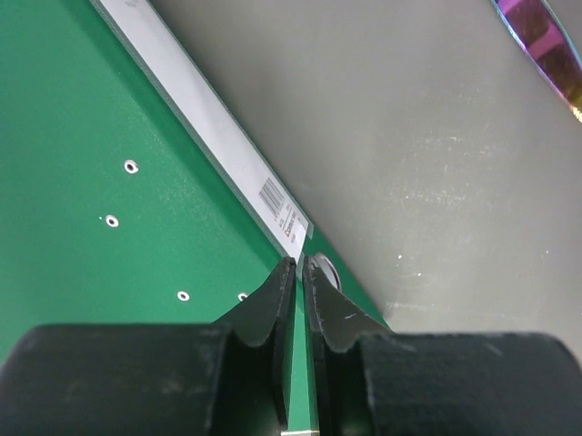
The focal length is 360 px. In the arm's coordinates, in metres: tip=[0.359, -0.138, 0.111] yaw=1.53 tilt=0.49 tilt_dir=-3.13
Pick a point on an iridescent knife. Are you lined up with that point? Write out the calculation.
Iridescent knife: at (532, 23)
Where the gripper would land: (303, 194)
Offset right in the image ≈ 0.122 m
Offset up in the image ≈ 0.098 m
Image right, in the arm's axes = (cos(yaw), sin(yaw)) = (cos(1.53), sin(1.53)) = (0.041, 0.999)
Image up, in the arm's axes = (-sin(yaw), cos(yaw)) = (-0.999, 0.041)
Move = offset right × image right + offset up × image up = 0.122 × (0.041, 0.999) + 0.098 × (-0.999, 0.041) = (-0.093, 0.126) m
New position = tip + move = (0.359, -0.138) + (-0.093, 0.126) = (0.266, -0.012) m
Distance to move = √((-0.093)² + 0.126²) = 0.157 m
Lined up (within 0.02 m)? 0.157 ≥ 0.02, so no
